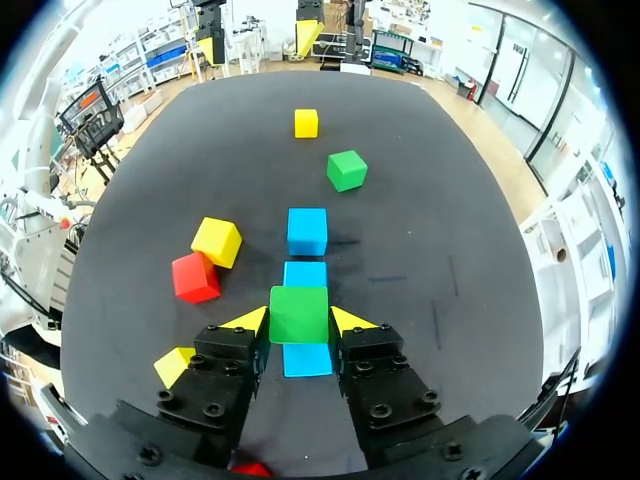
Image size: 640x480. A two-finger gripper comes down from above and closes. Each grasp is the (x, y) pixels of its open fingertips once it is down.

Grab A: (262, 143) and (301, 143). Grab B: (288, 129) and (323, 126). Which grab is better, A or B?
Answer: B

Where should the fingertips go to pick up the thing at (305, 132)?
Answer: [[287, 128], [324, 128]]

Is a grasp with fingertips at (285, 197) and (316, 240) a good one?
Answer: No

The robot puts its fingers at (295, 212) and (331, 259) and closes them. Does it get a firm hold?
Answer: Yes

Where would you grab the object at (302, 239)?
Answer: [[277, 238], [336, 238]]

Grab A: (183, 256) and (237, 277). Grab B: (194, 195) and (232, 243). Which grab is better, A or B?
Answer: A

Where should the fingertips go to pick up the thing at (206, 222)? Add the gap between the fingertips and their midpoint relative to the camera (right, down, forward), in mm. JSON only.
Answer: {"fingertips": [[194, 233], [239, 301]], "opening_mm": 83, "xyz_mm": [-81, 28, 172]}

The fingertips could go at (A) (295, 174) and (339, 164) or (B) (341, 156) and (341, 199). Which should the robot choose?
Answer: B

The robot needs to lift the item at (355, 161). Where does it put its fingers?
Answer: [[312, 164], [373, 196]]

